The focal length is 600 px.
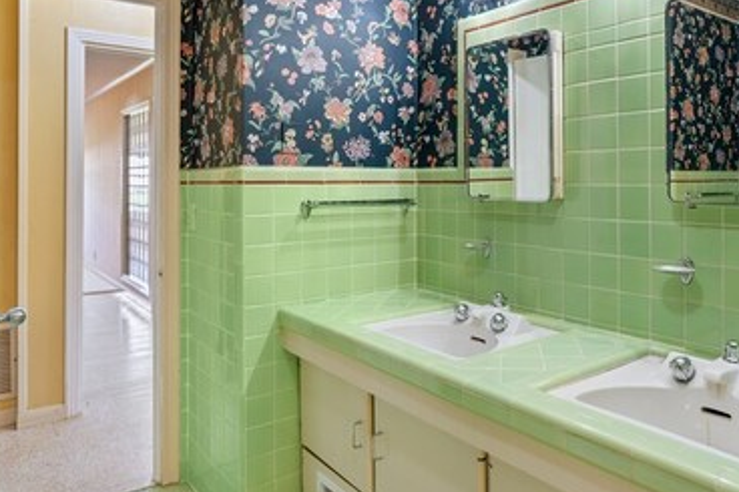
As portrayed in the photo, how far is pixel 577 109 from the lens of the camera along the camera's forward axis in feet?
6.08

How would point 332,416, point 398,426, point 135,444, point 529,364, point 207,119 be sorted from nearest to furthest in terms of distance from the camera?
point 529,364
point 398,426
point 332,416
point 207,119
point 135,444

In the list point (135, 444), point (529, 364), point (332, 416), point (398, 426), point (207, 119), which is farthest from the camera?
point (135, 444)

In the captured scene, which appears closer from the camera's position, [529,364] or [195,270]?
[529,364]

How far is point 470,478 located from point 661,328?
2.24 ft

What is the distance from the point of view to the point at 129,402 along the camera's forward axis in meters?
4.02

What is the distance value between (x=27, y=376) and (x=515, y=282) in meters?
2.92

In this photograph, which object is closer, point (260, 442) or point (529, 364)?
point (529, 364)

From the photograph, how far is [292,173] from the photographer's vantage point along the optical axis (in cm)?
238

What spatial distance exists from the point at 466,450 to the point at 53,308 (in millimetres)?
2997

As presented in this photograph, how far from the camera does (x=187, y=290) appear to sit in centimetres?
280

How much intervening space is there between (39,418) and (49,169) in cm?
140

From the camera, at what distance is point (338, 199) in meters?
2.49

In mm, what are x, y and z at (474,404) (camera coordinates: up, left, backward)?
(-372, -254, -1414)

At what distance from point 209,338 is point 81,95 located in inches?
77.9

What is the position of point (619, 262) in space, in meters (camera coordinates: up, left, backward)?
(-0.05, -0.77, -1.75)

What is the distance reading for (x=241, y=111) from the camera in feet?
7.49

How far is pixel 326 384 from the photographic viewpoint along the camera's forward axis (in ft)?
7.33

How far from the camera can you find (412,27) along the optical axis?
2.62m

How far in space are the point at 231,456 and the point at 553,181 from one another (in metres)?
1.58

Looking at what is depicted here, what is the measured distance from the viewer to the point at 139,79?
7168mm

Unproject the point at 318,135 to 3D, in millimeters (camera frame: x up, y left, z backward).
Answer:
(443, 190, -2442)
